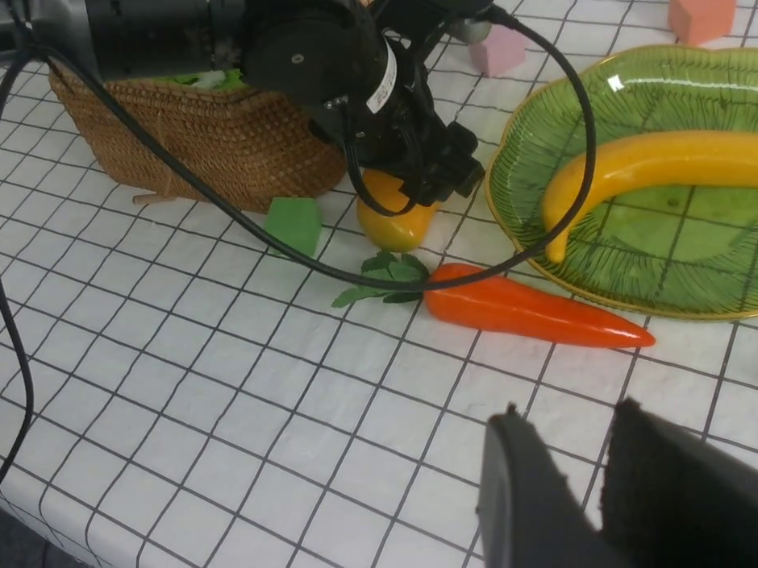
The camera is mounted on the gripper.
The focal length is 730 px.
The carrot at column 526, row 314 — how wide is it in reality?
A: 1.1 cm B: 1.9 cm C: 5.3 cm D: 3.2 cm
D: 3.2 cm

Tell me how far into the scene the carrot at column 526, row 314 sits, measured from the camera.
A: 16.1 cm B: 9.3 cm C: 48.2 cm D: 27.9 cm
C: 48.2 cm

